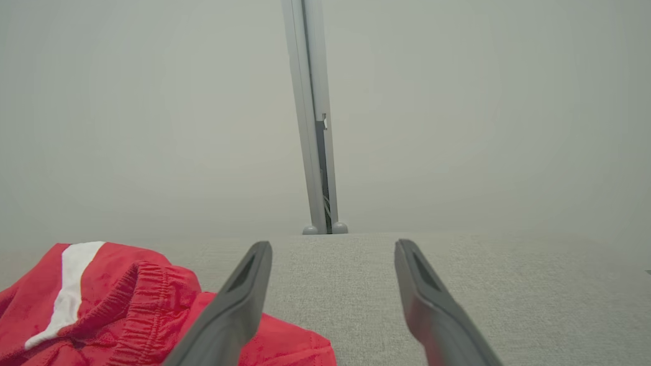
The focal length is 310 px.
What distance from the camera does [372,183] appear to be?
73.2cm

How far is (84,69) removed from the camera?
0.690 meters

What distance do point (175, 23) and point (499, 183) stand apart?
2.511 feet

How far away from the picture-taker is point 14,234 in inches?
33.30

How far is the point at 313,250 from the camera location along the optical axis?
0.407 m

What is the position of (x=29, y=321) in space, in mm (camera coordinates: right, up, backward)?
(-215, -99, -205)

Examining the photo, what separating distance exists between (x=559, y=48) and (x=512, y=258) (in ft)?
1.598

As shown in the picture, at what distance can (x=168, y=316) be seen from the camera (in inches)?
7.01

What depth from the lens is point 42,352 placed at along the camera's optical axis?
17.0cm

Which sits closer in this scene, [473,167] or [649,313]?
[649,313]

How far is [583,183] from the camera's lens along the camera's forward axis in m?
0.681

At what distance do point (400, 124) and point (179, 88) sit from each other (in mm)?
481

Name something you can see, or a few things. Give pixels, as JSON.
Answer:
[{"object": "garment", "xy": [118, 334]}]

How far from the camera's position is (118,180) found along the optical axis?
0.767 metres

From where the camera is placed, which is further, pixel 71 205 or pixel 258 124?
pixel 71 205

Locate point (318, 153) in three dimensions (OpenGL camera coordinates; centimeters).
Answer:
(-1.8, 6.7, -72.4)

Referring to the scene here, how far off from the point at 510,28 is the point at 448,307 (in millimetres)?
700

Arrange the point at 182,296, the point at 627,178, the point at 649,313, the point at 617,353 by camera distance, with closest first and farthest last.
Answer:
the point at 182,296
the point at 617,353
the point at 649,313
the point at 627,178
